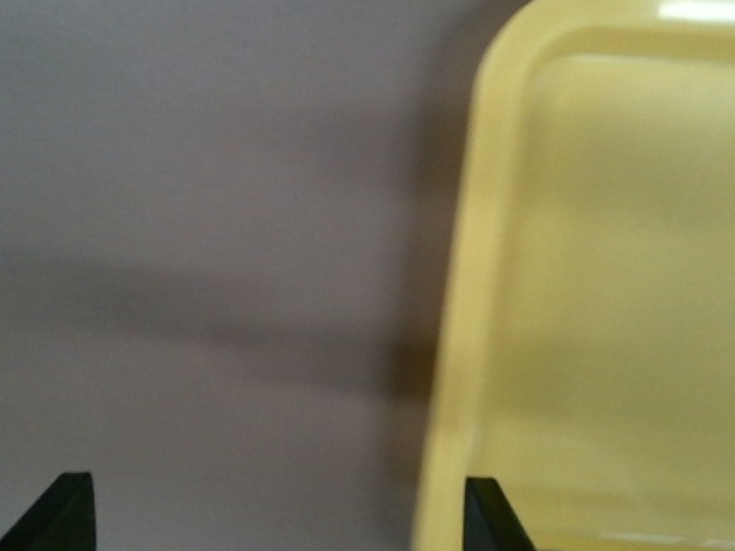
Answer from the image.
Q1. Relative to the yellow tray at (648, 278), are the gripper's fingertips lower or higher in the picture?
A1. lower

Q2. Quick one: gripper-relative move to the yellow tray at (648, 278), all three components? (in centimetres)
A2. 14.3 right, 4.2 up, 9.6 forward

